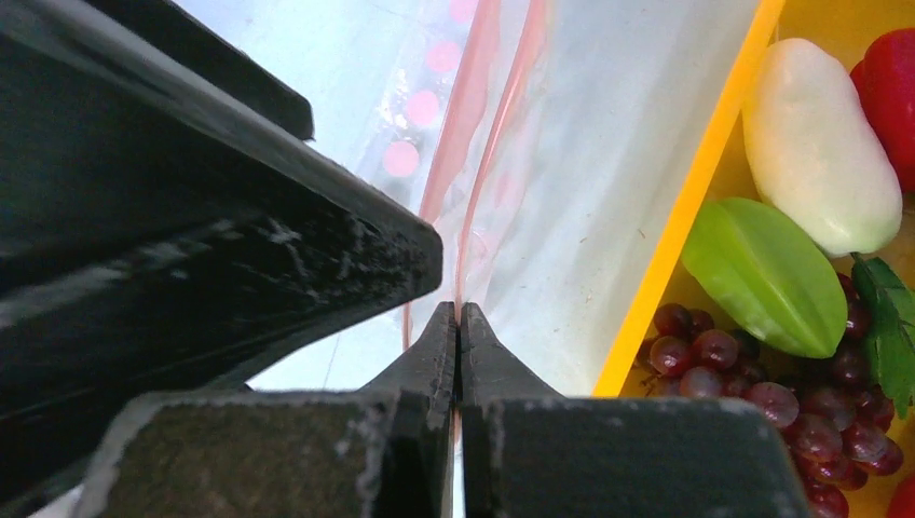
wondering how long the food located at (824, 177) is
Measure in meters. 0.120 m.
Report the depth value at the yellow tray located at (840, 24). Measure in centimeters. 30.4 cm.
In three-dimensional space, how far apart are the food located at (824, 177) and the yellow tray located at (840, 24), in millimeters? 144 mm.
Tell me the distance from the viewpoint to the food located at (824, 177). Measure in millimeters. 240 mm.
